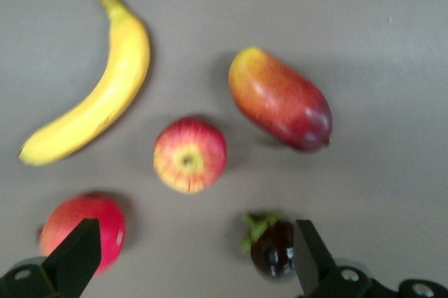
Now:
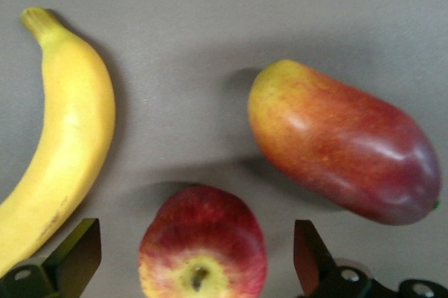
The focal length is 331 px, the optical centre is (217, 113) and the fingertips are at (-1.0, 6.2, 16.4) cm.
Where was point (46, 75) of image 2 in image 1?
[112, 36]
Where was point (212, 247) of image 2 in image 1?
[196, 143]
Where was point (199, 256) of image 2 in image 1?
[189, 147]
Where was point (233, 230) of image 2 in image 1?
[209, 136]
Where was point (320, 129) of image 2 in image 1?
[266, 88]
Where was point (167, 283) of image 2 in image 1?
[169, 160]
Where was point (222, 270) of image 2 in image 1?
[200, 157]
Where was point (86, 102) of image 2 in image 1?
[134, 55]
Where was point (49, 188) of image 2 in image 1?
[105, 101]
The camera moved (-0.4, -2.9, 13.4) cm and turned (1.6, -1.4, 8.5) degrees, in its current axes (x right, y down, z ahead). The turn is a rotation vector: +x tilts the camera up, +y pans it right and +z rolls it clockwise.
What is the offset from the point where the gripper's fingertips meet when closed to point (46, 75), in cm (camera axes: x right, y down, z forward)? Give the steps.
In image 1: (112, 36)
Lens distortion: small
Corrected for the turn = (112, 36) rotated by (-1.6, 1.4, -8.5) degrees = (112, 62)
Disparity in x = 112 − 46 = 66 px
Pixels from centre = 112 − 217 = -105 px
Depth = (focal length × move right − pixels from centre × move ahead) ÷ disparity = (331 × (-0.4) − (-105) × 13.4) ÷ 66 = (-132.4 − (-1407)) ÷ 66 = 1274.6 ÷ 66 = 19.3 cm
Right of the camera ≈ -10.1 cm
Down from the camera ≈ -2.3 cm
Offset = (right, down, depth) − fingertips = (-10.1, -2.3, 19.3) − (-1.0, 6.2, 16.4) = (-9.1, -8.5, 2.9) cm
Between the fingers? no
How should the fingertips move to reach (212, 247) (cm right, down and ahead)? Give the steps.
In image 1: (196, 143)
Lens distortion: small
Corrected for the turn = (196, 143) rotated by (-1.6, 1.4, -8.5) degrees = (209, 154)
Disparity in y = 154 − 247 = -93 px
Pixels from centre = 154 − 113 = 41 px
Depth = (focal length × move down − pixels from centre × move ahead) ÷ disparity = (331 × (-2.9) − 41 × 13.4) ÷ (-93) = (-959.9 − 549.4) ÷ (-93) = -1509.3 ÷ (-93) = 16.2 cm
Right of the camera = (x − centre x) × depth ÷ focal length = (212 − 217) × 16.2 ÷ 331 = -0.2 cm
Down from the camera = (y − centre y) × depth ÷ focal length = (247 − 113) × 16.2 ÷ 331 = 6.6 cm
Offset = (right, down, depth) − fingertips = (-0.2, 6.6, 16.2) − (-1.0, 6.2, 16.4) = (0.8, 0.4, -0.2) cm
Between the fingers? yes
